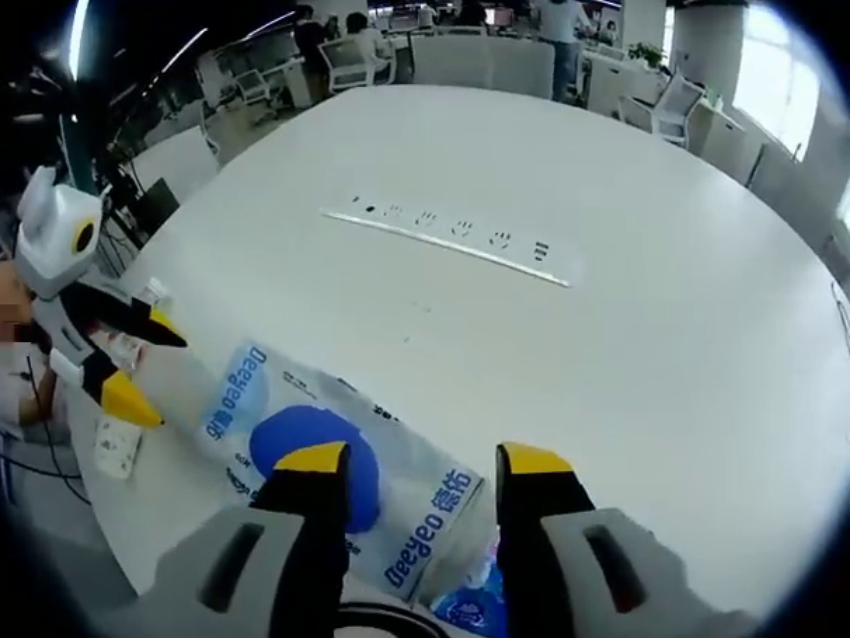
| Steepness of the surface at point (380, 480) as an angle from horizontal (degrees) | 1 |
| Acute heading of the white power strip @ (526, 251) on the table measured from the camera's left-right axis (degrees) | 27 |
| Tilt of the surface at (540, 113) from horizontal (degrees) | 0 |
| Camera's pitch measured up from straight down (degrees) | 32 |
